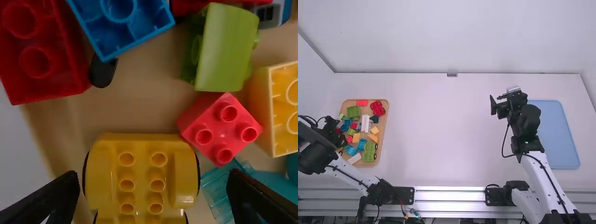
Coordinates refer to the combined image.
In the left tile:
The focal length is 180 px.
Compared with the jaws, the green block seen at (226,52) is off to the right.
The gripper, to aim squarely at the blue block seen at (126,28), must move in the image up.
For the fingertips to be even with the blue block seen at (126,28), the arm must advance 1.1 cm.
The fingertips would draw even with the green block seen at (226,52) after a forward move of 1.1 cm.
The yellow block seen at (282,112) sits 7.7 cm from the gripper's fingertips.
The planar move that aligns the end effector with the small red block seen at (219,128) is 3.4 cm to the right and 2.4 cm up.
With respect to the gripper tips, the lateral displacement of the blue block seen at (126,28) is 1.1 cm to the left.
Along where the gripper points, the separation between its tips and the small red block seen at (219,128) is 1.1 cm.
